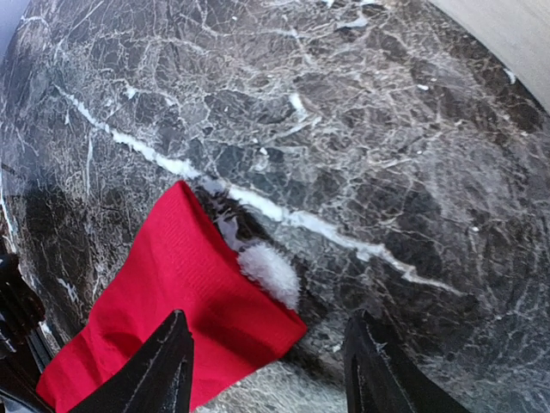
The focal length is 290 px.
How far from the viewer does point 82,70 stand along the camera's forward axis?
0.162 meters

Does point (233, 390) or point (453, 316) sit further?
point (233, 390)

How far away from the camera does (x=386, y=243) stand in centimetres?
9.1

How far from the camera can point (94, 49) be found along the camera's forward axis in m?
0.158

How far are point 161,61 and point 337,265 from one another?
126 millimetres

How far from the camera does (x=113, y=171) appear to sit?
143mm

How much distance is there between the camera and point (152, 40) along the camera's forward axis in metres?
0.135

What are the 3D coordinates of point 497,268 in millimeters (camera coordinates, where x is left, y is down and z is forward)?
(-77, 20, 76)

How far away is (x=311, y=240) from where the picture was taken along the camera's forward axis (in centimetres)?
10.1

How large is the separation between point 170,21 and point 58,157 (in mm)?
123

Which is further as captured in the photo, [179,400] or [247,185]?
[247,185]

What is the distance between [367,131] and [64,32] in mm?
259

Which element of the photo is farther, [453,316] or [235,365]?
[235,365]

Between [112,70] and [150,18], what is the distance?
0.039 metres

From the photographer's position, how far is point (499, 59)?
0.073 m

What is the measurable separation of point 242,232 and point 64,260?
0.465ft

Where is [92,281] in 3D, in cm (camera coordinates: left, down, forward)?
(10.5, 4.5, 15.3)

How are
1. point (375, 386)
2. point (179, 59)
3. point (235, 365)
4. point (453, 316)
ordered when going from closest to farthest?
point (375, 386), point (453, 316), point (235, 365), point (179, 59)

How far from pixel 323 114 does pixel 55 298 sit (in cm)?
21.9

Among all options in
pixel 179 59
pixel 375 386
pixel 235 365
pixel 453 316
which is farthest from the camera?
pixel 179 59

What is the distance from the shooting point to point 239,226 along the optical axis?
113 mm

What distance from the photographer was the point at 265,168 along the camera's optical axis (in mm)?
108

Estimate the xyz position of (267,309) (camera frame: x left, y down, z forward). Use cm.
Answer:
(0.0, 3.6, 9.9)
